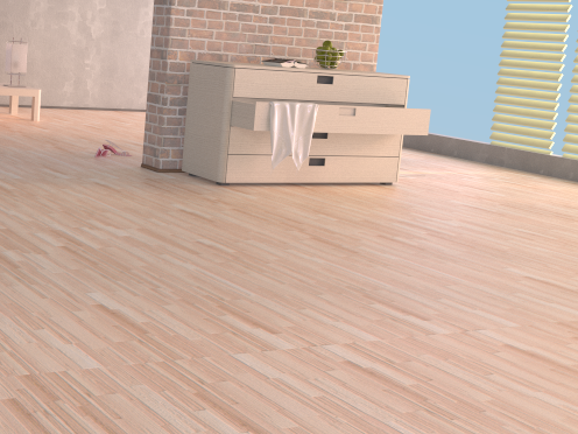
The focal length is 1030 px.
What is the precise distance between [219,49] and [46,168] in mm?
1143

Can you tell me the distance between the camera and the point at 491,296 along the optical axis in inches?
133

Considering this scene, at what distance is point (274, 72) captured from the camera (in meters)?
5.25

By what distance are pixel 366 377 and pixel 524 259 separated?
1795mm

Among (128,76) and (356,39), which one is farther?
(128,76)

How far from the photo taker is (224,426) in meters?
2.02

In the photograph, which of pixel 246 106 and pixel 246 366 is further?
pixel 246 106

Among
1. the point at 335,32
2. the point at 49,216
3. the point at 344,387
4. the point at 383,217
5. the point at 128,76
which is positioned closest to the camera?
the point at 344,387

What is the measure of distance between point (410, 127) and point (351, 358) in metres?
3.15

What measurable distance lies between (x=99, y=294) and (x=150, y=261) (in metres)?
0.49

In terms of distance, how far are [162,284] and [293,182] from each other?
2.42m

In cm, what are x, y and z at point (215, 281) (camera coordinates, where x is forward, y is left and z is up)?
(318, 23, -20)

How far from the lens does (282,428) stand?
204cm

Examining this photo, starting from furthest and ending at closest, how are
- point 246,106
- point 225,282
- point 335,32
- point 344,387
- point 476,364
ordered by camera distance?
point 335,32 > point 246,106 > point 225,282 > point 476,364 > point 344,387

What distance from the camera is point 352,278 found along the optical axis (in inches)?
135

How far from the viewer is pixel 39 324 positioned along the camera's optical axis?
100 inches

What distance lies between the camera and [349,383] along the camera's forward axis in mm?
2365

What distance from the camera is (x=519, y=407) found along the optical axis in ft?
7.66

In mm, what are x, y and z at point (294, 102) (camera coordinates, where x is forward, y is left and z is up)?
(5521, -26, 612)

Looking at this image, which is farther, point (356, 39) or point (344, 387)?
point (356, 39)

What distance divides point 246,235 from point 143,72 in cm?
567

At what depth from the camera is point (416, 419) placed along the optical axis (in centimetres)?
219

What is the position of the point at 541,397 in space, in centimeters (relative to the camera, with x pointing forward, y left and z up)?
(242, -57, -41)
